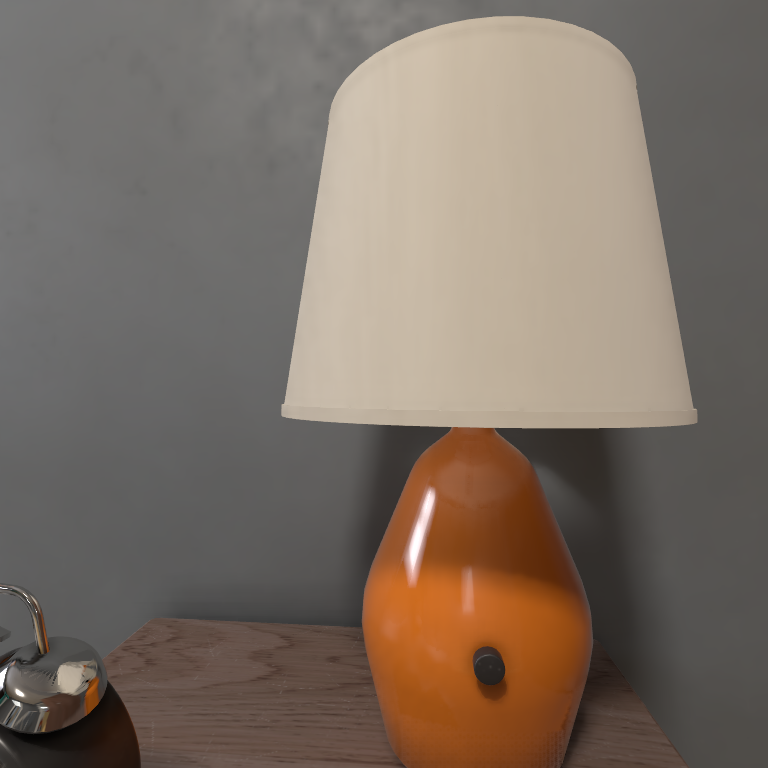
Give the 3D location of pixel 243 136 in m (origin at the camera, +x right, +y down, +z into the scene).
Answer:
(-0.153, -0.270, 0.517)

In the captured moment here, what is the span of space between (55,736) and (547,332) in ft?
0.845

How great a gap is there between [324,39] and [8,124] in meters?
0.373

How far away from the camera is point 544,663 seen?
0.257 m

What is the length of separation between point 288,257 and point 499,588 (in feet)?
1.272

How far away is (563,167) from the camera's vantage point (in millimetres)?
223

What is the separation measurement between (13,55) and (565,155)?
0.657 metres

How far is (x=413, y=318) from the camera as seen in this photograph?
21.9 centimetres

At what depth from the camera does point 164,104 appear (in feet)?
1.722

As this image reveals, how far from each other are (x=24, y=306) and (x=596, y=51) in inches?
23.44

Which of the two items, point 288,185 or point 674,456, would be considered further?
point 288,185

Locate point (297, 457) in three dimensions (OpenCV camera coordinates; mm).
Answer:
(-92, 78, 503)

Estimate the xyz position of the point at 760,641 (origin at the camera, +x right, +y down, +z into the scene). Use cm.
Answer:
(36.6, 25.0, 46.1)

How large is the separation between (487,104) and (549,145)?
1.41 inches

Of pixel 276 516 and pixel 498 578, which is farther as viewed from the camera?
pixel 276 516

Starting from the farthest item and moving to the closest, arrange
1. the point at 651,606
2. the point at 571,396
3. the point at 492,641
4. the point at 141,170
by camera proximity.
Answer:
the point at 141,170
the point at 651,606
the point at 492,641
the point at 571,396

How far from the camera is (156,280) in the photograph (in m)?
0.521

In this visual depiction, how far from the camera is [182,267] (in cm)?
51.9

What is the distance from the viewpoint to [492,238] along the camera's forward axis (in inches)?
8.50

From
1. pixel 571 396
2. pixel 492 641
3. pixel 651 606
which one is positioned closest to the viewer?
pixel 571 396

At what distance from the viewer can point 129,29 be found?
0.531 m

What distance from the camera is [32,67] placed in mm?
539

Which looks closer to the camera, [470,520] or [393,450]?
[470,520]
